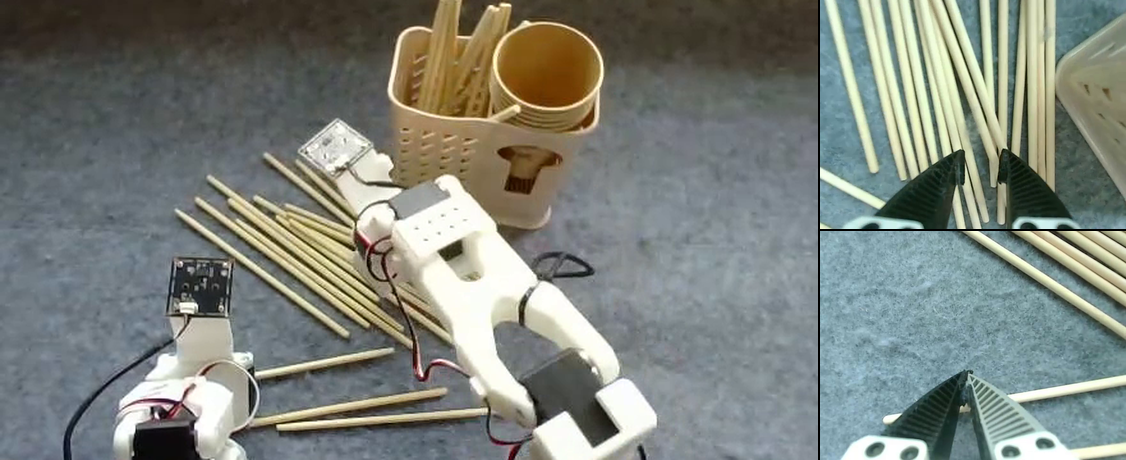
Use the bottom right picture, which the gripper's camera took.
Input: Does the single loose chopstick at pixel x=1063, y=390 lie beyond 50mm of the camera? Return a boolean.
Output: True
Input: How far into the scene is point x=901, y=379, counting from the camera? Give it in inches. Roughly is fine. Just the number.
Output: 5
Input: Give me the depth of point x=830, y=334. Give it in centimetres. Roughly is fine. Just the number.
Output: 15
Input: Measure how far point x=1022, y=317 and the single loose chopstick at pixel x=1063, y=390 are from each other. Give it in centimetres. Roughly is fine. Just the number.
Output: 5
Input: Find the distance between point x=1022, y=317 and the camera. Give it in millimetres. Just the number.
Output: 133
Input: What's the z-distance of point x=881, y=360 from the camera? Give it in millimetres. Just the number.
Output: 140
